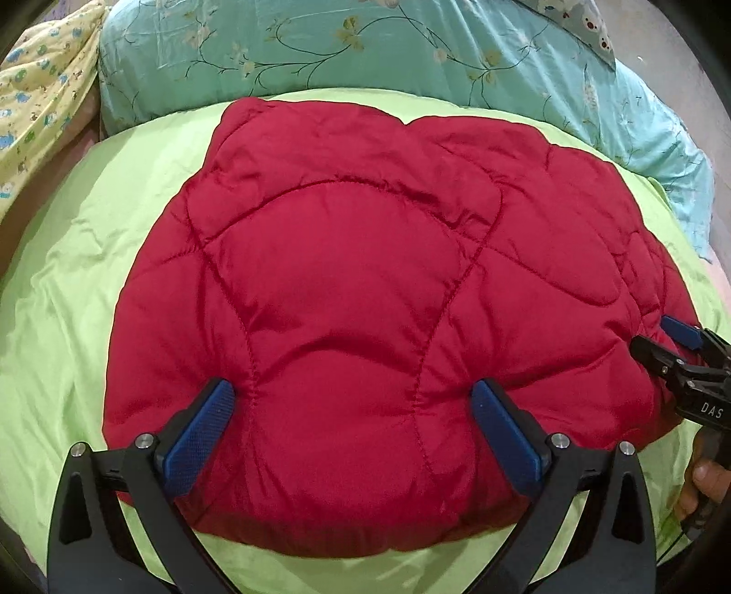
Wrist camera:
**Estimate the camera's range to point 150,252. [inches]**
4.6

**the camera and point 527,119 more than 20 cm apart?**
yes

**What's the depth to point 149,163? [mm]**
296

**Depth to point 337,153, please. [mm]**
146

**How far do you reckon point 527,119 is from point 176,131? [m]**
0.649

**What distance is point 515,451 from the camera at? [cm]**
6.5

